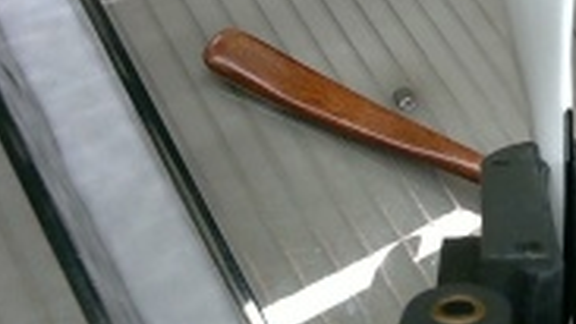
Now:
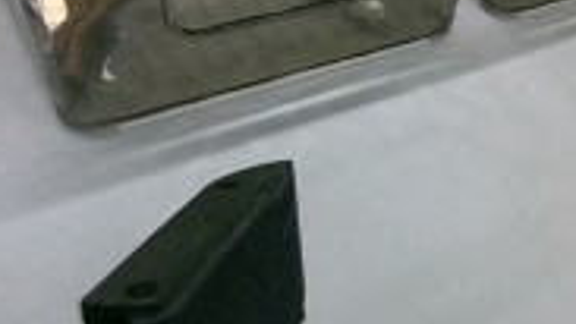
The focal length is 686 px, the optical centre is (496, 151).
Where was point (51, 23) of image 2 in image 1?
out of view
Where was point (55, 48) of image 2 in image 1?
out of view
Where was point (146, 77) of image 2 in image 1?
out of view
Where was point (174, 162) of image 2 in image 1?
out of view
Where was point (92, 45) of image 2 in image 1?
out of view
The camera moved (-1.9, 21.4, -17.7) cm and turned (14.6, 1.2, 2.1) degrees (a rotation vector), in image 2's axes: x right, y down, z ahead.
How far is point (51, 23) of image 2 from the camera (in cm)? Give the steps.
Match in image 1: out of view, so can't triangulate
Depth ≈ 18.5 cm
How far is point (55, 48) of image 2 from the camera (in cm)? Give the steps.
Match in image 1: out of view, so can't triangulate
Depth ≈ 19.1 cm
